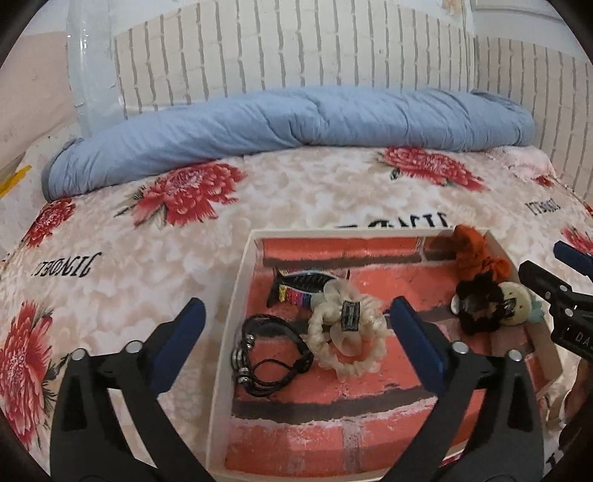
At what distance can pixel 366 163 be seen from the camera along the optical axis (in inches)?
19.13

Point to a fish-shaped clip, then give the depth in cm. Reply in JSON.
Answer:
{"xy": [304, 286], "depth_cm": 20.5}

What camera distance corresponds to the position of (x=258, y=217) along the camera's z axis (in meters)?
0.34

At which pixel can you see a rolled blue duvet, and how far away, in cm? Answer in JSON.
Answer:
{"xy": [297, 122], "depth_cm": 51.8}

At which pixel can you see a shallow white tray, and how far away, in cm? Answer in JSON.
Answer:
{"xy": [237, 297], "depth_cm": 19.2}

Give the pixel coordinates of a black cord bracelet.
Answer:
(267,356)

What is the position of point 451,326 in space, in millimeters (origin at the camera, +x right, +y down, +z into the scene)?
(154, 90, 177)

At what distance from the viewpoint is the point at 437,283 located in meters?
0.22

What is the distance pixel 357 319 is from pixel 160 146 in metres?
0.58

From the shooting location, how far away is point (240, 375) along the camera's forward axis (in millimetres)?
143

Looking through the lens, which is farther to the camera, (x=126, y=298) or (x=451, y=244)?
(x=451, y=244)

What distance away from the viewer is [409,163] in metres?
0.49

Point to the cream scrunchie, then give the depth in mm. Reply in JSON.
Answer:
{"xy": [348, 334], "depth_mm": 174}

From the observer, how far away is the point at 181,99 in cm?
75.7

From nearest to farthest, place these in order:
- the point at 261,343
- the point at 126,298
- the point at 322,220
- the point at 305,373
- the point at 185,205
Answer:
the point at 305,373 < the point at 261,343 < the point at 126,298 < the point at 322,220 < the point at 185,205

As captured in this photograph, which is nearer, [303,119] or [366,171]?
[366,171]

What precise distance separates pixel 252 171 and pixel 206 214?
169 millimetres

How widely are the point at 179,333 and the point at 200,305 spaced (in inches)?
0.94

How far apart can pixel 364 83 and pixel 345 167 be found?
2.212ft

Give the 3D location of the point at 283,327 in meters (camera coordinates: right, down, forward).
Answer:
(-0.011, 0.080, 0.190)

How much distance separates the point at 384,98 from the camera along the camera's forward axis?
583mm

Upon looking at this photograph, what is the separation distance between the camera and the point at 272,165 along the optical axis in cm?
48.1
